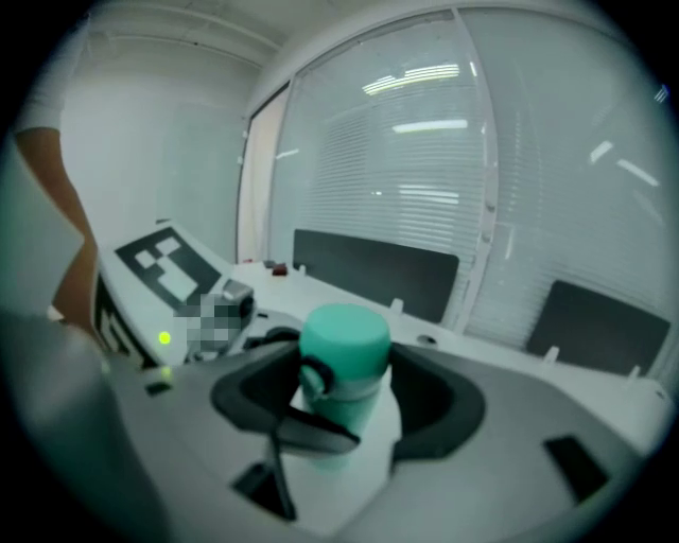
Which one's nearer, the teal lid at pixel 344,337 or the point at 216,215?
The teal lid at pixel 344,337
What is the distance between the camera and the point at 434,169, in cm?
Approx. 44.9 centimeters
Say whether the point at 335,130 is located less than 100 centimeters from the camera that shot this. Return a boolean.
True
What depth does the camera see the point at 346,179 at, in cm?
Approx. 67.0 centimeters
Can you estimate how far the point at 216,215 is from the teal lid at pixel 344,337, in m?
Approx. 2.145 meters
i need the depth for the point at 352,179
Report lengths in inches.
Approx. 25.6 inches
